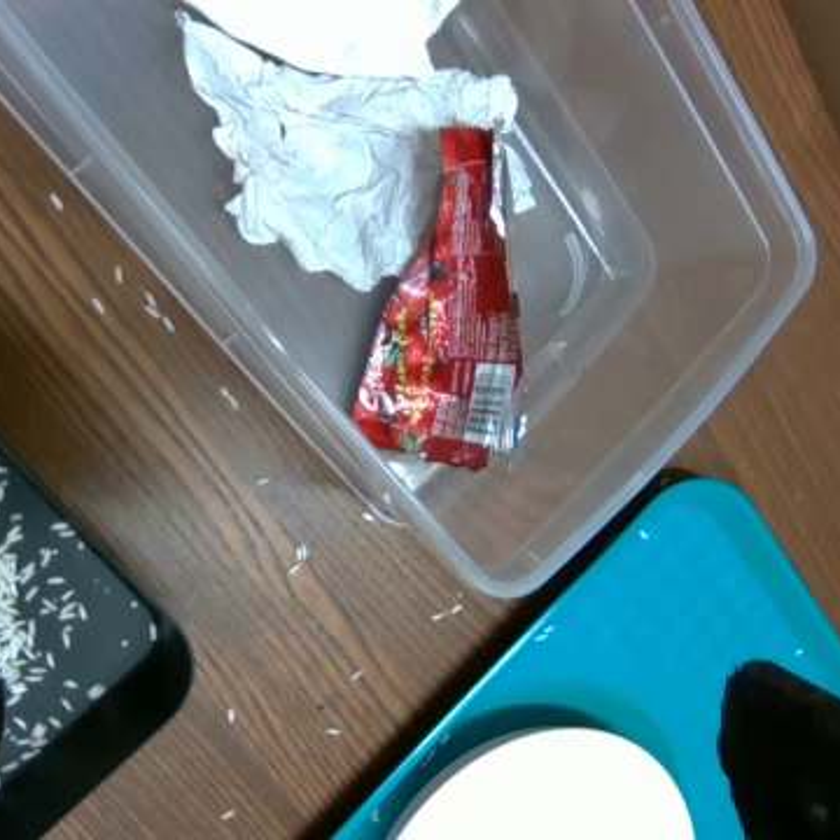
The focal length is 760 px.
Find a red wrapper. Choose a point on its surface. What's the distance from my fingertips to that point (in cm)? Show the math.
Where the fingertips would meet: at (355, 691), depth ~ 9.5 cm
Red wrapper: at (442, 381), depth ~ 31.4 cm
Ahead = object depth - fingertip depth = 31.4 - 9.5 = 21.9 cm
Right of the fingertips ~ 3.3 cm
Down from the fingertips ~ -5.1 cm
Straight-line distance = sqrt(ahead**2 + right**2 + down**2) = sqrt(21.9**2 + 3.3**2 + (-5.1)**2) = 22.7 cm
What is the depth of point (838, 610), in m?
0.447
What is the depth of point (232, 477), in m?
0.314
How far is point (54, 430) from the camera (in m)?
0.288
